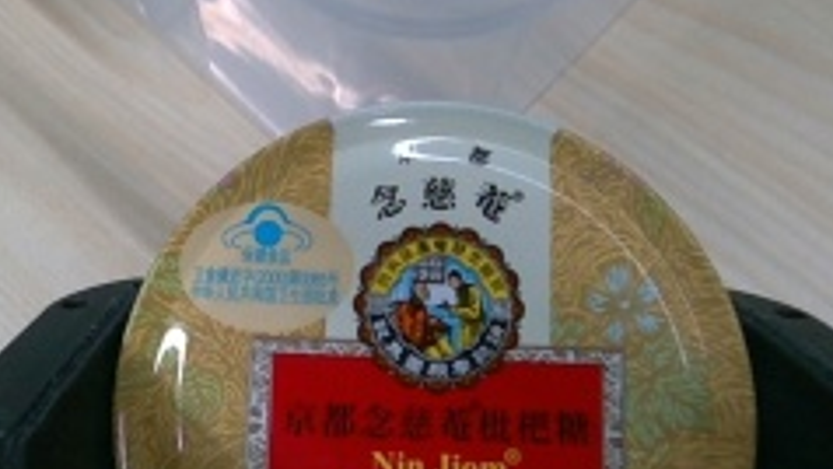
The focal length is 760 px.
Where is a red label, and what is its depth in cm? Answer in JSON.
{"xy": [390, 453], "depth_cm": 7.1}
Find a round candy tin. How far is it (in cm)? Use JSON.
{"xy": [439, 400], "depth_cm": 7.1}
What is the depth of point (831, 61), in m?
0.23
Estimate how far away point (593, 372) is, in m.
0.07
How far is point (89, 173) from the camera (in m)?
0.21
